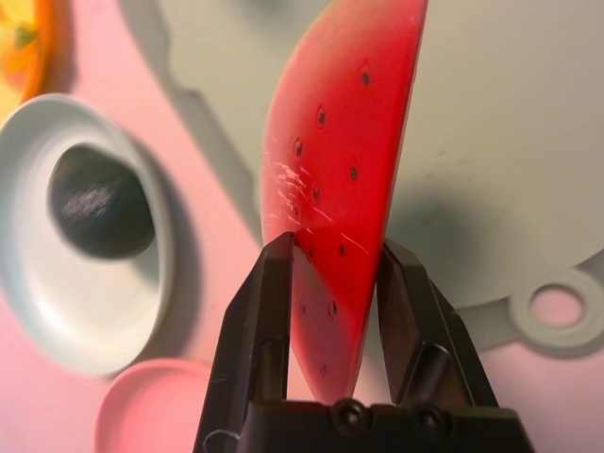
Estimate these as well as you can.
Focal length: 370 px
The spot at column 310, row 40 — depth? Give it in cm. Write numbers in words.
ten centimetres
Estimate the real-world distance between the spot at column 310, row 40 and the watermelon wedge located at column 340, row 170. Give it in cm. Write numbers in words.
four centimetres
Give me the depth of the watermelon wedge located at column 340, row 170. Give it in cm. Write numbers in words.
ten centimetres
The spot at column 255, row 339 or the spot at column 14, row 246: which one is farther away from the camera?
the spot at column 14, row 246
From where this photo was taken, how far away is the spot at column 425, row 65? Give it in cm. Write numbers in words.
seventeen centimetres
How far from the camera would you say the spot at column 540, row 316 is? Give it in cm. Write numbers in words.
seventeen centimetres
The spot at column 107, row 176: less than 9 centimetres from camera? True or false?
false
